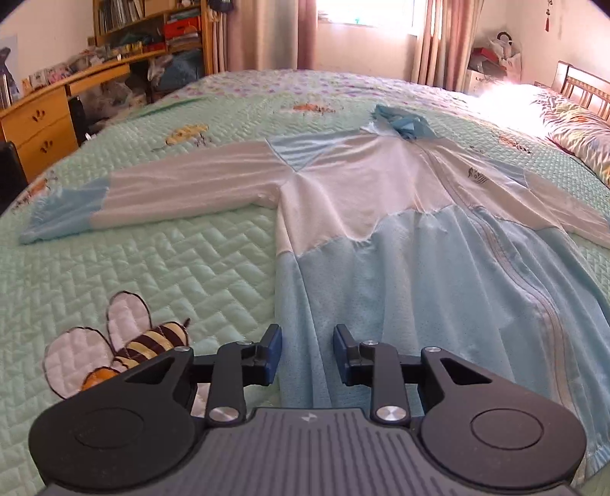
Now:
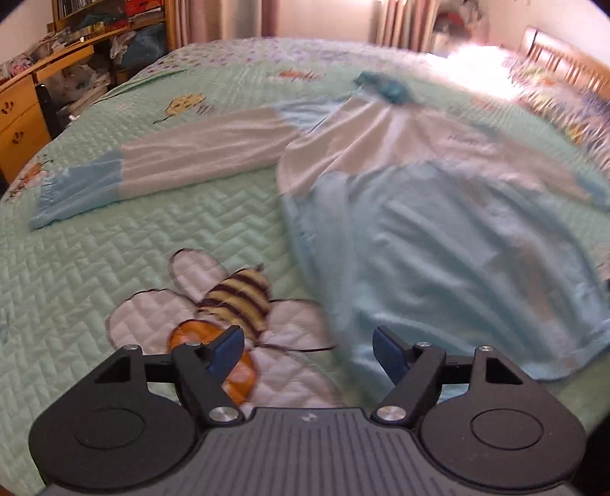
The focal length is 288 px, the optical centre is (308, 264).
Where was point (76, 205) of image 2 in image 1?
[59, 226]
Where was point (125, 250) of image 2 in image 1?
[78, 283]
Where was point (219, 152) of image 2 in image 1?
[194, 188]
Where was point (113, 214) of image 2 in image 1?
[83, 242]
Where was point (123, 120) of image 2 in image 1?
[129, 145]
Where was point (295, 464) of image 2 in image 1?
on the gripper
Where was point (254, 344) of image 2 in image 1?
hidden
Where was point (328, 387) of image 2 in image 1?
hidden
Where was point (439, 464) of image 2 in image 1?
on the gripper
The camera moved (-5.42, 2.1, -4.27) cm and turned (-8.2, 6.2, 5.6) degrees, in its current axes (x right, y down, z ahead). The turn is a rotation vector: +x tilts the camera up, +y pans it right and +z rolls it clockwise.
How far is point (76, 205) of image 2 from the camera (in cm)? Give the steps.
In image 1: (59, 226)
Lens distortion: too large to triangulate
Depth by eye ≈ 23.8 cm
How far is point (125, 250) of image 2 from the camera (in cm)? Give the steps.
In image 1: (78, 283)
Lens distortion: too large to triangulate
Depth by eye ≈ 20.5 cm
